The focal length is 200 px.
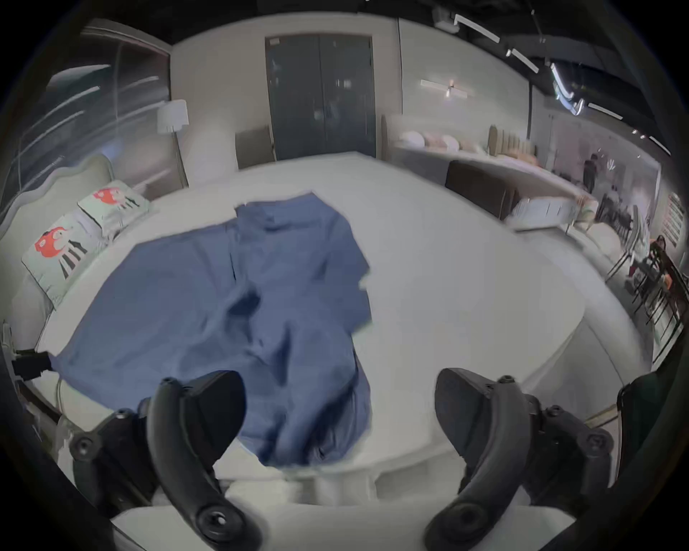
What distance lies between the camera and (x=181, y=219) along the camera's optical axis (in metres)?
0.511

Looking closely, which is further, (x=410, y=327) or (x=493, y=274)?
(x=493, y=274)

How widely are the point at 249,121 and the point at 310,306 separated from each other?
2.940m

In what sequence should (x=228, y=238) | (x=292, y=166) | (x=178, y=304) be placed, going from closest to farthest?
(x=178, y=304) < (x=228, y=238) < (x=292, y=166)

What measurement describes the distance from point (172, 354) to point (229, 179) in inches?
42.88

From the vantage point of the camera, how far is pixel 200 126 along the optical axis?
173.9 centimetres

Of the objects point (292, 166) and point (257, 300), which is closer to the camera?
point (257, 300)

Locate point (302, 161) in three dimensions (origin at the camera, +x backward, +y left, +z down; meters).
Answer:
(-1.112, 0.258, -0.711)

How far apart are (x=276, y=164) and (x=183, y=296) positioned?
1.193 m

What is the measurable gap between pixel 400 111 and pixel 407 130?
0.396m

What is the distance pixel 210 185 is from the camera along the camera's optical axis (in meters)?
0.902

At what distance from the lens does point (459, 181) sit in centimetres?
140.7

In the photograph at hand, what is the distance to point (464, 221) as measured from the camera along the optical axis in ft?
1.248

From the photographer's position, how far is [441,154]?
5.176ft

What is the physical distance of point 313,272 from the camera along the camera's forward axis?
26.1 centimetres

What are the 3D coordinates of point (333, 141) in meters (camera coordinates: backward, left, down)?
(-2.475, 0.156, -1.902)

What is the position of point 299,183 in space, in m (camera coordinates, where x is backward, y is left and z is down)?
(-0.637, 0.154, -0.317)

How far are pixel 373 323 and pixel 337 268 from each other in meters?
0.097

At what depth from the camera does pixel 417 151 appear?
6.327ft

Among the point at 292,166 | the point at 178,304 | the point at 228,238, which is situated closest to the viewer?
the point at 178,304

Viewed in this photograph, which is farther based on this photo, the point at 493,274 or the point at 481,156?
the point at 481,156

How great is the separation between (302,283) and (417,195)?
1.379 feet

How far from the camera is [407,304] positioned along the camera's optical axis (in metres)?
0.218
